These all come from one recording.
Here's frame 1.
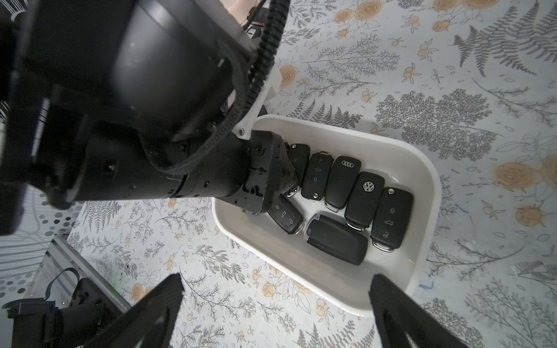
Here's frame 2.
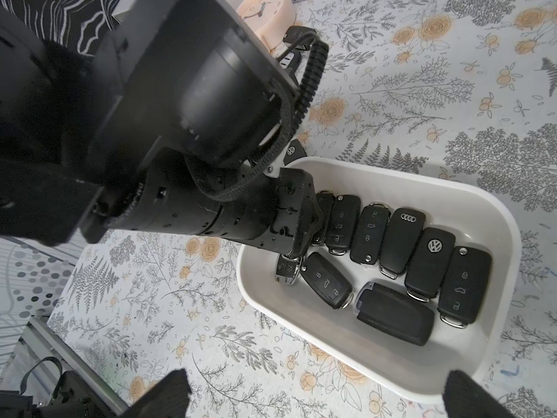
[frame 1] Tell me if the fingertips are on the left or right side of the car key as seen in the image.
left
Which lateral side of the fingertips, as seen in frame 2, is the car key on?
right
